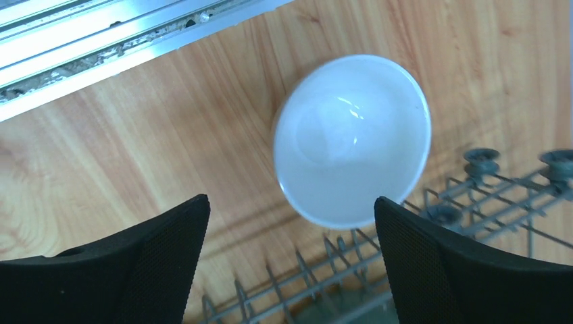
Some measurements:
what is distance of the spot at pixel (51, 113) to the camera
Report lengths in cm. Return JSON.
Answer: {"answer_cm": 18.4}
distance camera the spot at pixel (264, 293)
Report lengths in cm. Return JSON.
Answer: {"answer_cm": 26.7}
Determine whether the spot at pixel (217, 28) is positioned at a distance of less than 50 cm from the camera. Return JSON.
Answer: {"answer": true}
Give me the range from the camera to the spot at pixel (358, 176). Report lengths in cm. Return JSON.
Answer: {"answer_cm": 23.5}
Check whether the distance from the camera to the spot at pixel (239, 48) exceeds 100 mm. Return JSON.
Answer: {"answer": true}
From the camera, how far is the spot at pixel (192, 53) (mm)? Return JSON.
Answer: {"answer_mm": 201}
